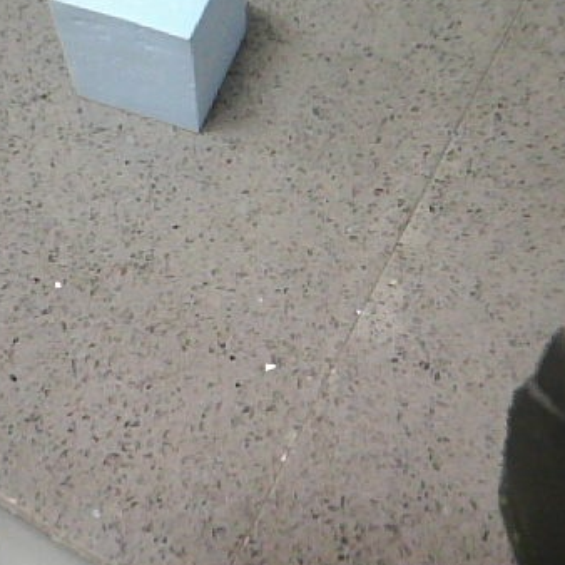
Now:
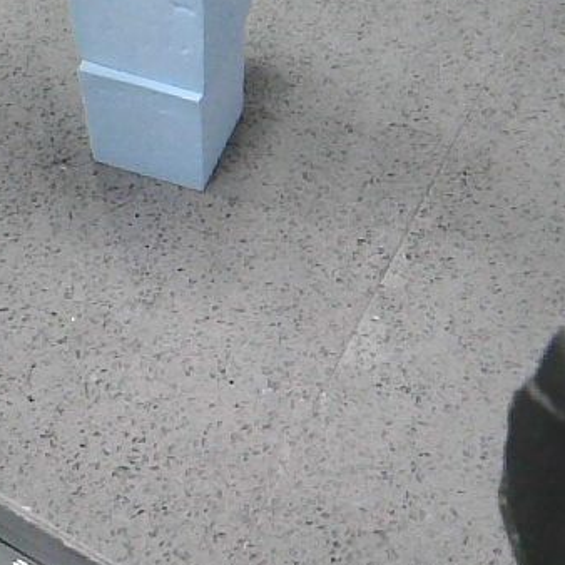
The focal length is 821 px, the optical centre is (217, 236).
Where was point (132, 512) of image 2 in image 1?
[125, 504]
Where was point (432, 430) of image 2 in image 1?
[452, 412]
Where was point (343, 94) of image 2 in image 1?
[362, 8]
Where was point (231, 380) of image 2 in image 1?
[232, 355]
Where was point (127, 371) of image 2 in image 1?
[118, 346]
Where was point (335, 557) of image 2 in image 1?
[342, 554]
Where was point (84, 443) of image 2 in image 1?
[72, 428]
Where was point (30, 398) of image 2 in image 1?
[13, 377]
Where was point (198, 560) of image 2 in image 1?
[195, 558]
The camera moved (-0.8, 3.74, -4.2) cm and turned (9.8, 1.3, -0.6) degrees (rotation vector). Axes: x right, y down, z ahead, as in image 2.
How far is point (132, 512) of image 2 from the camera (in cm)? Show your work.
Same point in image 1: (125, 504)
Lens distortion: small
Without the rotation = (125, 504) rotated by (-9.8, -1.3, 0.6) degrees = (95, 670)
Shift in y = 670 − 512 = 158 px
Pixels from centre = 670 − 236 = 434 px
Depth = (focal length × move down − pixels from centre × move ahead) / shift = (821 × 3.74 − 434 × (-4.2)) / 158 = (3070.54 − (-1822.8)) / 158 = 4893.34 / 158 = 31.0 cm
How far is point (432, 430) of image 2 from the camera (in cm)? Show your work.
Same point in image 1: (452, 412)
Lens distortion: small
Without the rotation = (452, 412) rotated by (-9.8, -1.3, 0.6) degrees = (441, 567)
Shift in y = 567 − 430 = 137 px
Pixels from centre = 567 − 236 = 331 px
Depth = (focal length × move down − pixels from centre × move ahead) / shift = (821 × 3.74 − 331 × (-4.2)) / 137 = (3070.54 − (-1390.2)) / 137 = 4460.74 / 137 = 32.6 cm
